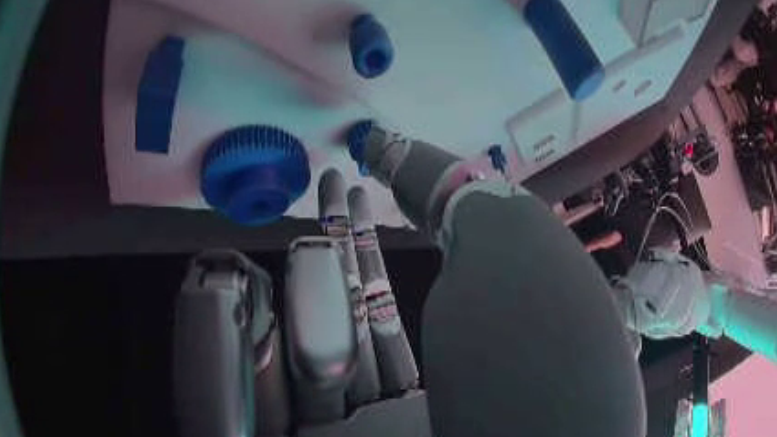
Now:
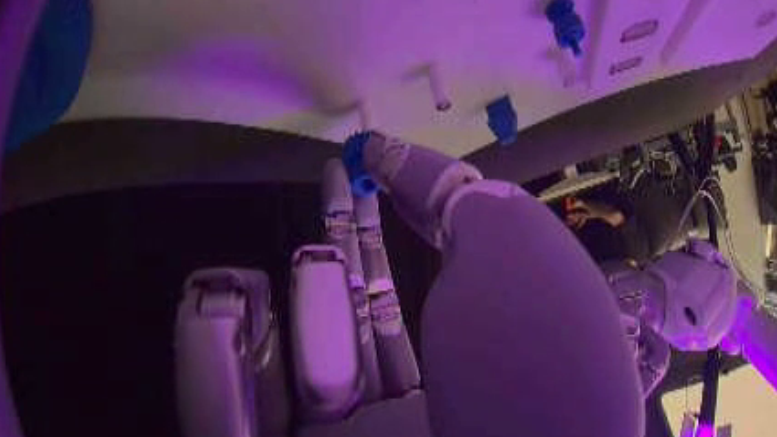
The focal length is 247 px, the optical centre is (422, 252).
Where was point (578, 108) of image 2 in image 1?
[530, 178]
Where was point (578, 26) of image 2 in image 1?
[503, 158]
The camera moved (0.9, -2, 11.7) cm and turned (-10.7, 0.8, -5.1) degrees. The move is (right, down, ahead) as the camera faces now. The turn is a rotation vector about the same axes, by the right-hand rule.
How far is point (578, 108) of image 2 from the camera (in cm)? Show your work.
In image 1: (530, 178)
Lens distortion: too large to triangulate
Estimated depth ≈ 19.8 cm
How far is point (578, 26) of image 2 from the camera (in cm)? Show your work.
In image 1: (503, 158)
Lens distortion: too large to triangulate
Estimated depth ≈ 7.7 cm
